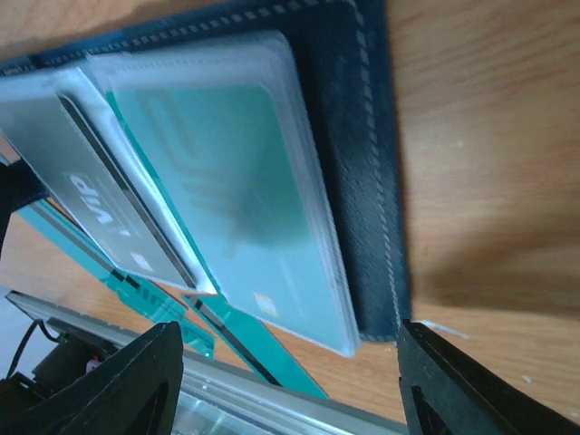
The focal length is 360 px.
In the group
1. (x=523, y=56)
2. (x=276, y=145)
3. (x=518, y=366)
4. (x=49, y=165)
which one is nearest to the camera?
(x=523, y=56)

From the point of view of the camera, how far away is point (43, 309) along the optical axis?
56.6 centimetres

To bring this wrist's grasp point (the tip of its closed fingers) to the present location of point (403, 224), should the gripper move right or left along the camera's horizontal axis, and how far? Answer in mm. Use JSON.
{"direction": "right", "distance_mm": 27}

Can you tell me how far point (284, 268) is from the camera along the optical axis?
102mm

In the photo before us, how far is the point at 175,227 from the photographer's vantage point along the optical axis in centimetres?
12.2

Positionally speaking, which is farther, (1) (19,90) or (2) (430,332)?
(1) (19,90)

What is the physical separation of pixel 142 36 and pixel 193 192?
0.131ft

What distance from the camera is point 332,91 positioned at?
6.9 centimetres

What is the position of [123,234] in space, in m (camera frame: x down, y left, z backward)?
(0.008, 0.067, -0.144)

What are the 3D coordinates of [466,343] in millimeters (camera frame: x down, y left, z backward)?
(38, -53, -104)

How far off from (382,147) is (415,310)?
2.22 inches

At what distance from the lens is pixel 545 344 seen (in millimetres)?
89

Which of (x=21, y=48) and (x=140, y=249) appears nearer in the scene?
(x=21, y=48)

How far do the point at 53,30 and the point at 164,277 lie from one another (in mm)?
98

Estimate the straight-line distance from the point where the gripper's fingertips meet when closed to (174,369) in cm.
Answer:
3.3

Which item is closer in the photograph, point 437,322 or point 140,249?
point 437,322

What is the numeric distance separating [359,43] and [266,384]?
256 mm

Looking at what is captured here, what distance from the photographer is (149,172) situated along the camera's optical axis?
0.346 ft

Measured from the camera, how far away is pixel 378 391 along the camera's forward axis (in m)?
0.157

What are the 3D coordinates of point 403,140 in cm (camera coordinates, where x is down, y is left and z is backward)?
(-1.5, -2.3, -7.0)

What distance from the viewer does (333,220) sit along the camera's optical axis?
9.0cm

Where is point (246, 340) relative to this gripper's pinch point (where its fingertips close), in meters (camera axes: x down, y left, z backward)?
(0.034, 0.023, -0.097)

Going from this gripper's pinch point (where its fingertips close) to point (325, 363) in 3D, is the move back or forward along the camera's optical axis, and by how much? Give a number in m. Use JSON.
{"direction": "forward", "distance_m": 0.068}

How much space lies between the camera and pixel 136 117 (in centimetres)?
8.9

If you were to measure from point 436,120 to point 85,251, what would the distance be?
0.737 ft

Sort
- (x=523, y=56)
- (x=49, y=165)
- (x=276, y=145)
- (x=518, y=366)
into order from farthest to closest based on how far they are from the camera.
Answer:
(x=49, y=165) → (x=518, y=366) → (x=276, y=145) → (x=523, y=56)

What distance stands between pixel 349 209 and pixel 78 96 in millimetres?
80
